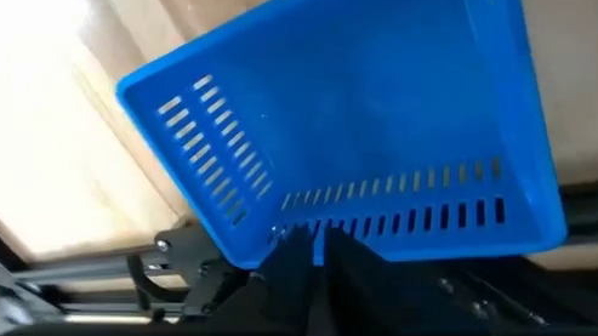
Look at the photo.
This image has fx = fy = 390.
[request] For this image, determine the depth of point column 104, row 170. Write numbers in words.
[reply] Thirty centimetres.
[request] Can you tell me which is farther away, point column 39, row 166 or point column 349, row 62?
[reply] Point column 39, row 166.
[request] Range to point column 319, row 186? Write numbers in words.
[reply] Twenty-two centimetres.
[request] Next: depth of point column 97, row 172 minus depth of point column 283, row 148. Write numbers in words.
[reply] Eight centimetres.
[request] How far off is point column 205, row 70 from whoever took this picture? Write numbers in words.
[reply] Nineteen centimetres.
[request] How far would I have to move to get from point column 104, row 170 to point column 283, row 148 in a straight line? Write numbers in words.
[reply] Sixteen centimetres.
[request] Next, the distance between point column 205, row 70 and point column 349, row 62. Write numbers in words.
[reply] Seven centimetres.
